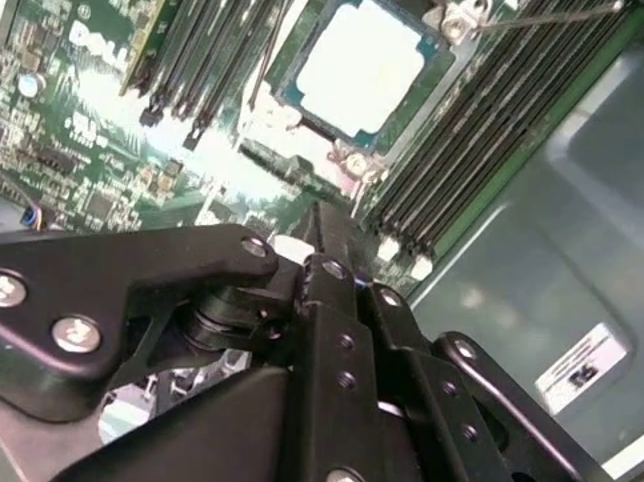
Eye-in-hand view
Operator: I'm wondering how far the surface at <367, 57> is from the surface at <262, 420>.
[a] 2.3 cm [b] 18.6 cm [c] 9.2 cm [d] 4.6 cm
Robot: b
Operator: Under 7 cm from the camera, the surface at <284, 239>?
[a] No [b] Yes
Robot: a
Operator: Work out how far the surface at <443, 393> is from the camera's viewpoint.
[a] 5.5 cm [b] 9.2 cm
Robot: b
Operator: If I drew a straight line from the surface at <375, 143> to the surface at <200, 276>, how long would it be?
[a] 24.2 cm [b] 16.6 cm
Robot: b
Operator: The surface at <284, 239> from the surface at <443, 393>, distance?
[a] 6.0 cm [b] 9.0 cm
Robot: a
Operator: The surface at <262, 420> or the surface at <334, 211>, farther from camera?
[a] the surface at <262, 420> [b] the surface at <334, 211>
Robot: b
Operator: Is the surface at <375, 143> more in the foreground than the surface at <200, 276>?
[a] No [b] Yes
Robot: a
Operator: depth from camera for the surface at <367, 57>
[a] 171.5 cm [b] 44.5 cm [c] 22.6 cm [d] 87.3 cm
Robot: c
